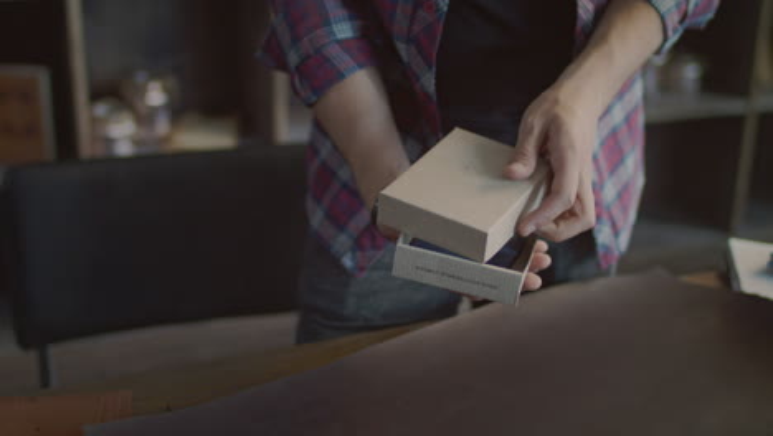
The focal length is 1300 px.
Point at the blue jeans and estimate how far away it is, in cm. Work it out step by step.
Pixel: (408, 298)
Opposite edges: (296, 334), (590, 232)
Size in pixels = sqrt((590 - 296)^2 + (334 - 232)^2) = 311 px
Actual size: about 38.7 cm
Distance from the camera = focal length * actual size / size in pixels = 1300 * 38.7 / 311 = 161.8 cm
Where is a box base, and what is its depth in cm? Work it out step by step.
Pixel: (463, 271)
Opposite edges: (395, 261), (522, 281)
Size in pixels = sqrt((522 - 395)^2 + (281 - 261)^2) = 129 px
Actual size: about 12.5 cm
Distance from the camera = focal length * actual size / size in pixels = 1300 * 12.5 / 129 = 126.0 cm
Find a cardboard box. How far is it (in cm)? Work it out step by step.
Pixel: (461, 215)
Opposite edges: (455, 289), (466, 131)
Size in pixels = sqrt((466 - 455)^2 + (289 - 131)^2) = 158 px
Actual size: about 15.5 cm
Distance from the camera = focal length * actual size / size in pixels = 1300 * 15.5 / 158 = 127.5 cm
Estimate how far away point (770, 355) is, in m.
1.368
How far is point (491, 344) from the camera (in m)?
1.367
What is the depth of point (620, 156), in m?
1.648
